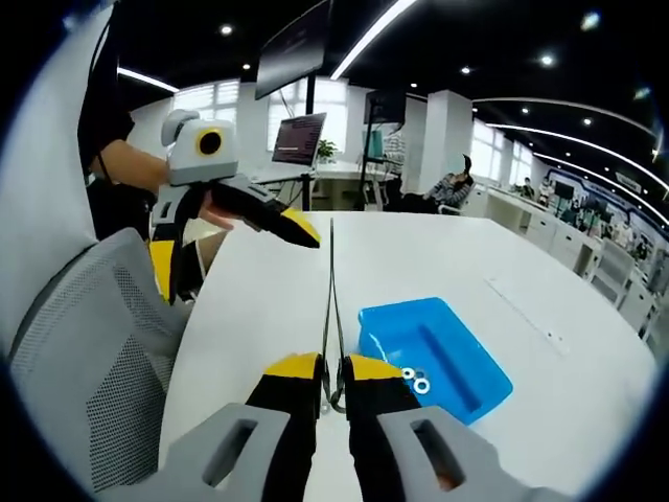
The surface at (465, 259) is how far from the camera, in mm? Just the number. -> 501
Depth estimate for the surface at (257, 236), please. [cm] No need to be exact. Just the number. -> 53
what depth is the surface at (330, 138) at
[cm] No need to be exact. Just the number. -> 400
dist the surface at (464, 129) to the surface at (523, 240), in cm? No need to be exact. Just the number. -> 401
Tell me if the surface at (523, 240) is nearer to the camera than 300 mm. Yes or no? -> no
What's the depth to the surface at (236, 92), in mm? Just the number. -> 3255
